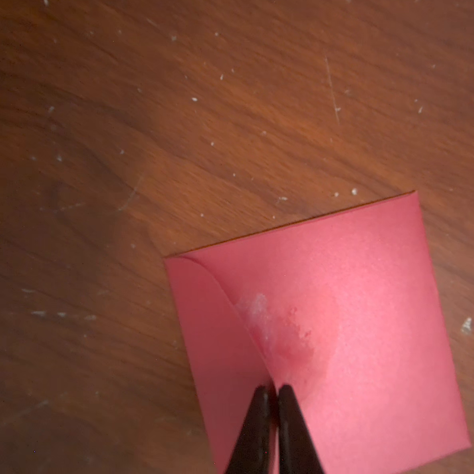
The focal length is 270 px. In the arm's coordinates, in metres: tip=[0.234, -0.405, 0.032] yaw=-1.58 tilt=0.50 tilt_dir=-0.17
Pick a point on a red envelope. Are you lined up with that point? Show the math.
Red envelope: at (309, 305)
Spot straight below the gripper: (272, 372)
Error right in the image ≈ 0.016 m
Error up in the image ≈ 0.026 m
Image right, in the arm's axes = (cos(yaw), sin(yaw)) = (cos(-1.58), sin(-1.58)) = (-0.009, -1.000)
Image up, in the arm's axes = (-sin(yaw), cos(yaw)) = (1.000, -0.009)
Move = error right * image right + error up * image up = 0.016 * (-0.009, -1.000) + 0.026 * (1.000, -0.009) = (0.026, -0.016) m
New position = tip + move = (0.234, -0.405) + (0.026, -0.016) = (0.260, -0.421) m
Length of the move = sqrt(0.026^2 + (-0.016)^2) = 0.031 m
Lined up (within 0.02 m)? 0.031 >= 0.02, so no
